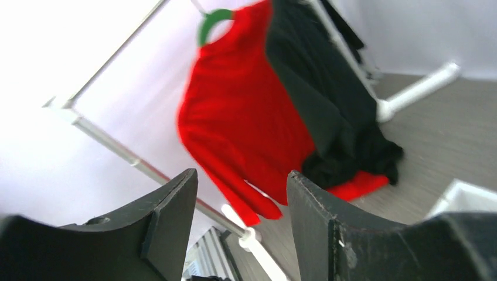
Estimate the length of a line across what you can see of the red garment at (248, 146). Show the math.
Real size ≈ 36.4 cm
Opposite edges: (216, 41), (271, 218)
Apparent size = √((271 - 216)² + (218 - 41)²) = 185 px
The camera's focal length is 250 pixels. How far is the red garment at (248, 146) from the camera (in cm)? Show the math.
Distance = focal length · real size / apparent size = 250 · 36.4 / 185 = 49.2 cm
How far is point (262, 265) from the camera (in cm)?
57.9
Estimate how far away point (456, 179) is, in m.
0.447
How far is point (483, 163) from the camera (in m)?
0.438
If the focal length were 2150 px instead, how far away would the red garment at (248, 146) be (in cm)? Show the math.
Distance = focal length · real size / apparent size = 2150 · 36.4 / 185 = 423.0 cm
